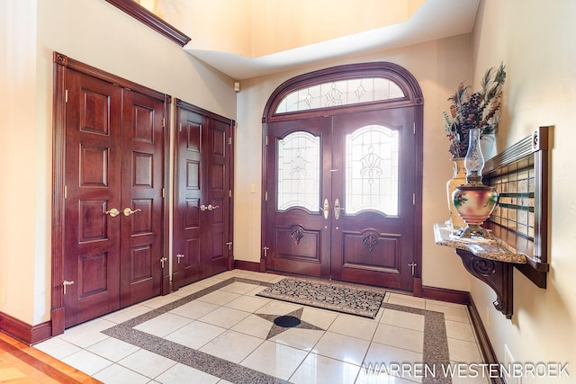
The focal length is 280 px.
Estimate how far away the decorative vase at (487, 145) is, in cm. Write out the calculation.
Endpoints: (483, 134), (486, 161)
Physical size: about 19.4 cm
Size in the image = sqrt((486 - 483)^2 + (161 - 134)^2) = 27 px
Distance from the camera = focal length * physical size / size in the image = 280 * 19.4 / 27 = 201.2 cm
